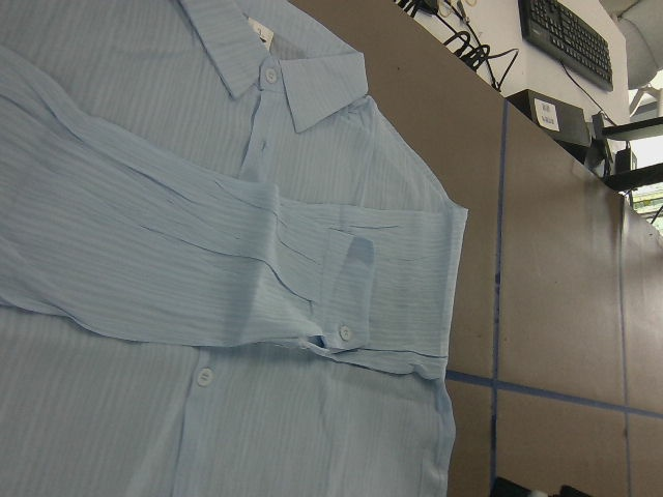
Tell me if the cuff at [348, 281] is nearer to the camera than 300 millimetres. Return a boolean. False
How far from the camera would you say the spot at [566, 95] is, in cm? 107.8 centimetres.
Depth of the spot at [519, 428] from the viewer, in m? About 0.598 metres.
